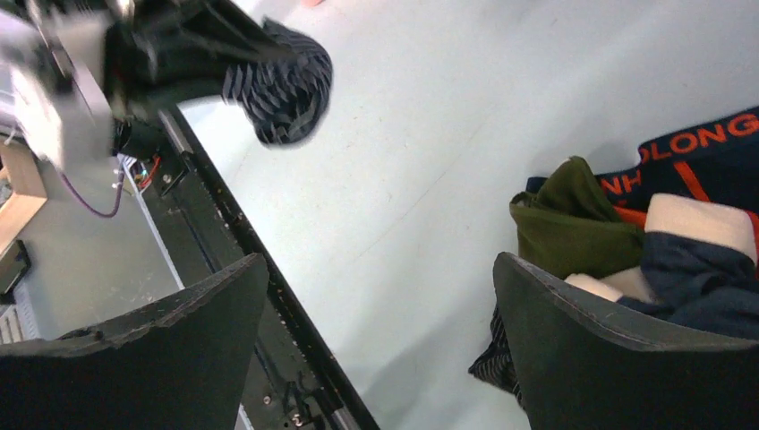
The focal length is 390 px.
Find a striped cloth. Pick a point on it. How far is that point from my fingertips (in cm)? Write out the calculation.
Where the fingertips would meet: pixel (381, 261), depth ≈ 14.9 cm
Striped cloth: pixel (277, 89), depth ≈ 25.5 cm
Ahead = object depth - fingertip depth = 25.5 - 14.9 = 10.6 cm
Right of the fingertips ≈ -6.9 cm
Down from the fingertips ≈ -10.2 cm
Distance = sqrt(ahead^2 + right^2 + down^2) = sqrt(10.6^2 + (-6.9)^2 + (-10.2)^2) = 16.2 cm
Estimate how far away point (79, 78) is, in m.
0.175
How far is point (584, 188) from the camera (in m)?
0.366
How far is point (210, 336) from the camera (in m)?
0.099
